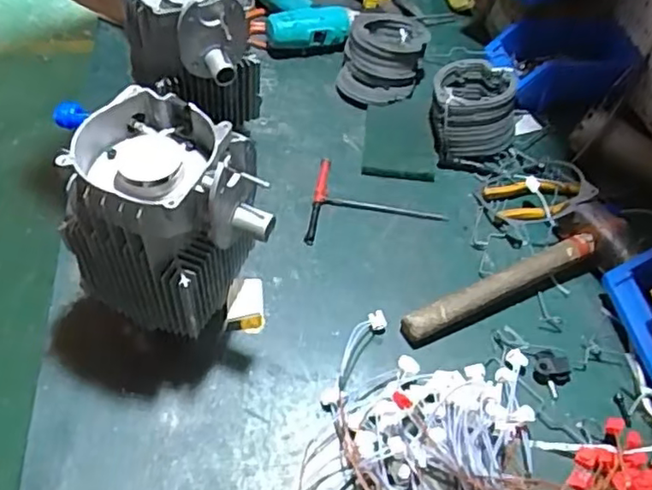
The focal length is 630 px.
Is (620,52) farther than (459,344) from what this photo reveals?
Yes

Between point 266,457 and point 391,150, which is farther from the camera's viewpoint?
point 391,150

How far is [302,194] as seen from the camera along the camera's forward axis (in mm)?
739

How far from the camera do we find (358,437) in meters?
0.547

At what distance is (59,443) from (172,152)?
26.6cm

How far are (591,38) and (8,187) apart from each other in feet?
4.821

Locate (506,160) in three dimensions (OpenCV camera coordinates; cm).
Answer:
(22.7, -10.6, 79.5)

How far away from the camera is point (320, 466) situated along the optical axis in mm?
538

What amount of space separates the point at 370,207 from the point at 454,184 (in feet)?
0.374

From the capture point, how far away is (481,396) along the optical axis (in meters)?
0.566

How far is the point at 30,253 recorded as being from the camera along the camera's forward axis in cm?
148.6

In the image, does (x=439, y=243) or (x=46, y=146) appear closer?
(x=439, y=243)

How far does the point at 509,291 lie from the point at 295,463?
273 mm

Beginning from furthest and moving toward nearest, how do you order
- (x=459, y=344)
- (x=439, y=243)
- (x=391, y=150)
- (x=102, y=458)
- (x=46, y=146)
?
(x=46, y=146) → (x=391, y=150) → (x=439, y=243) → (x=459, y=344) → (x=102, y=458)

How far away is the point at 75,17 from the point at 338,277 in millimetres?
1862

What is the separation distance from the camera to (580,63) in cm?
84.9

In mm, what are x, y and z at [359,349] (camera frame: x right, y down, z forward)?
(33, 100, 608)

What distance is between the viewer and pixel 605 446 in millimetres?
544

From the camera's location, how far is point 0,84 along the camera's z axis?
6.299 ft

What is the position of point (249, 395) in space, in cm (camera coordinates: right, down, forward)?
(-7.1, 13.9, 58.3)

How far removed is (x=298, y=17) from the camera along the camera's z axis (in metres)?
0.892

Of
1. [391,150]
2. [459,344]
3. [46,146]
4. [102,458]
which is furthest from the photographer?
[46,146]

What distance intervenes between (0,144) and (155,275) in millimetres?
1488
